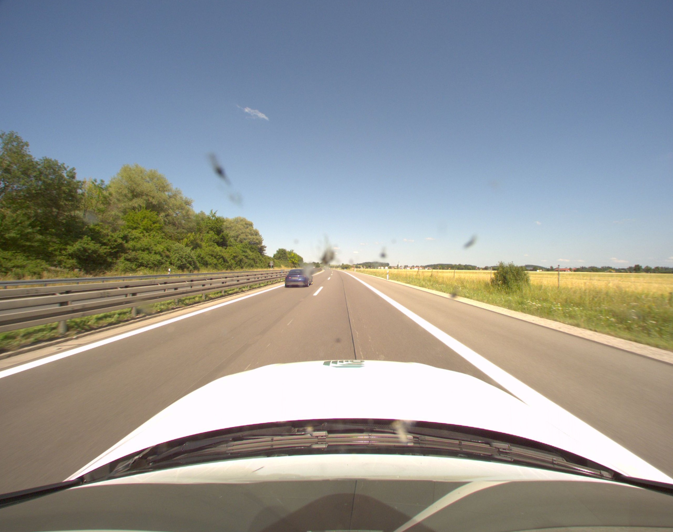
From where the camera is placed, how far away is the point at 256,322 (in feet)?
23.5

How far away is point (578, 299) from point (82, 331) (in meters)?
15.1

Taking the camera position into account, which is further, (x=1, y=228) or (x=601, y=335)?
(x=1, y=228)

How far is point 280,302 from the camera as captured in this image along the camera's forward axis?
36.3 ft

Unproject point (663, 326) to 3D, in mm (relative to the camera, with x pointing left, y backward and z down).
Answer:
(-6922, -5255, 1263)

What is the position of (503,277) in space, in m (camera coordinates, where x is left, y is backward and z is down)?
(-9.34, -14.01, 0.62)

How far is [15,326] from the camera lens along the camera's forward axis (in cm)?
481

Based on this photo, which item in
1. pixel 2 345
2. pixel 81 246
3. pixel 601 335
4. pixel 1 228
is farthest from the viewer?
pixel 81 246

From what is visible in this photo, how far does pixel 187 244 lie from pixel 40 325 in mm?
46199

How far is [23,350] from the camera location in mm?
4964

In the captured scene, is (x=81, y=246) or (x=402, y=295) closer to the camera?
(x=402, y=295)

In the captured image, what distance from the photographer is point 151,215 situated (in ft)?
134

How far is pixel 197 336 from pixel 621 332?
971cm

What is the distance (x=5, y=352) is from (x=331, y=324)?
6.28 meters

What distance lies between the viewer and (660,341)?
194 inches

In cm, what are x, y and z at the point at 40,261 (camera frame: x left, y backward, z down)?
(2358, -2054, -31)

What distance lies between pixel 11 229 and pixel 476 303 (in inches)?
1275

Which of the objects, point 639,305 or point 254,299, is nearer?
point 639,305

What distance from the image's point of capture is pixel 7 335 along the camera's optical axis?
513cm

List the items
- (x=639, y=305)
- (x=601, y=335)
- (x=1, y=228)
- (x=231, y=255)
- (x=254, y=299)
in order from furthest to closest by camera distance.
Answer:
(x=231, y=255)
(x=1, y=228)
(x=254, y=299)
(x=639, y=305)
(x=601, y=335)

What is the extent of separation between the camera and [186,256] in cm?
3995

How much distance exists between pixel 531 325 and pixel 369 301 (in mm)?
5801

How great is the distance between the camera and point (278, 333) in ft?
19.8
